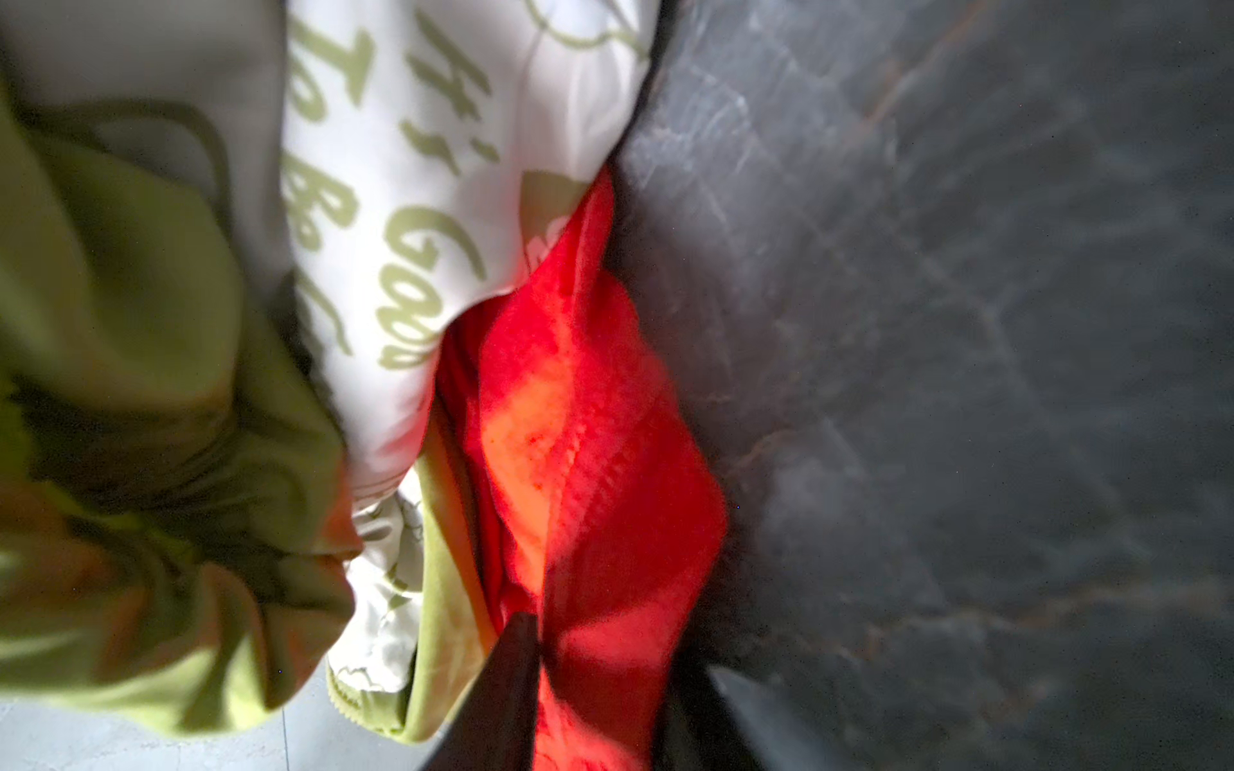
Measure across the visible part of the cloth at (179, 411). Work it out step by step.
Real span ≈ 8.4 cm
Edge pixels: (179, 184), (179, 732)
Span in the image = 732 - 184 = 548 px
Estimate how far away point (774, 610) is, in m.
0.069
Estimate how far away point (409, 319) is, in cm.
6.8
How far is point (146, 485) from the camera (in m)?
0.068
